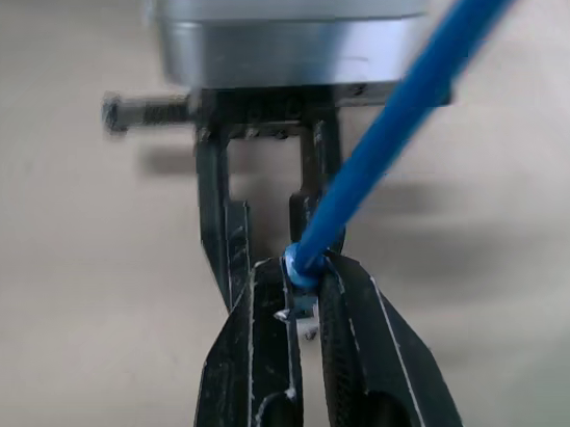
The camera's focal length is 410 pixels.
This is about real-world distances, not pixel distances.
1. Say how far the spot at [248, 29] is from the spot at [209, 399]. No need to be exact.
about 8 cm
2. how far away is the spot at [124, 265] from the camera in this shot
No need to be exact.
about 14 cm
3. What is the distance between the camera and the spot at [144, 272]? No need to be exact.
about 14 cm
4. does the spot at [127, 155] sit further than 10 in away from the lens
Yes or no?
no
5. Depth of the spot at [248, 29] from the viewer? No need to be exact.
about 9 cm
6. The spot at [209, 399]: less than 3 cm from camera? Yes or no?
no
